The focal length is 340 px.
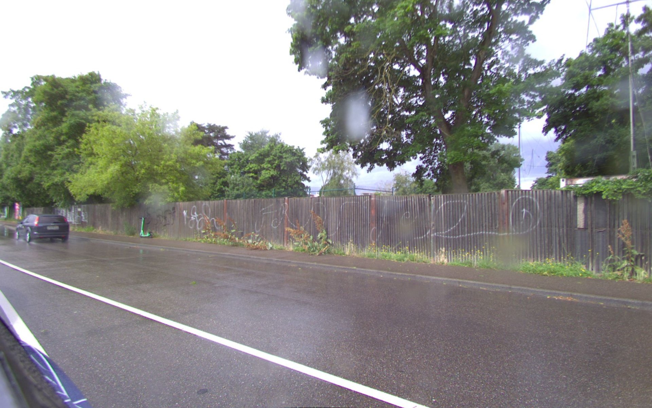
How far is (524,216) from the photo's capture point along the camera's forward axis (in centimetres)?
890

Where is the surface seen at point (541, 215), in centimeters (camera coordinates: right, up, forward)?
(563, -30, 865)

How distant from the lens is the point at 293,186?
7986 centimetres

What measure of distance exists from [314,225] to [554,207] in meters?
7.62

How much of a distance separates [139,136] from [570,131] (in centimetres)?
2810

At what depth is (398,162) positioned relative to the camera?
20.0m

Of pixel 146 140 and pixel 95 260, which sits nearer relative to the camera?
pixel 95 260

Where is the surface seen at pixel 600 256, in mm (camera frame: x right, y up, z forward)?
(6575, -1231, 7956)

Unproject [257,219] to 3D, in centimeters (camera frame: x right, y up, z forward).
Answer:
(-281, -70, 1494)

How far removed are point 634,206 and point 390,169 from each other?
45.9 ft

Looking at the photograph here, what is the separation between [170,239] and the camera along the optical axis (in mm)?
18828

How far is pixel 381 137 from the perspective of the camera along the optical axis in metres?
18.6

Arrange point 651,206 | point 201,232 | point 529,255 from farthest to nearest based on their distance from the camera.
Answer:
point 201,232, point 529,255, point 651,206

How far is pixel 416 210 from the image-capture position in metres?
10.5

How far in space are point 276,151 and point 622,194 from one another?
66.6 meters

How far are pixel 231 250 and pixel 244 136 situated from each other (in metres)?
65.3

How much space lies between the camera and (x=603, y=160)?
2156cm

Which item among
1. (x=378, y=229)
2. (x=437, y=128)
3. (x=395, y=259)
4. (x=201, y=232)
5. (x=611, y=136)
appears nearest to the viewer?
(x=395, y=259)

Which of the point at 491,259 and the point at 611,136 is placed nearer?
the point at 491,259

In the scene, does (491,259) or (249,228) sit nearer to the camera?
(491,259)

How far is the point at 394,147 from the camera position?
60.4ft

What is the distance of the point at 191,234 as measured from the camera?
1797 centimetres

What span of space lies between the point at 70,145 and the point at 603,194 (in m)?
32.9
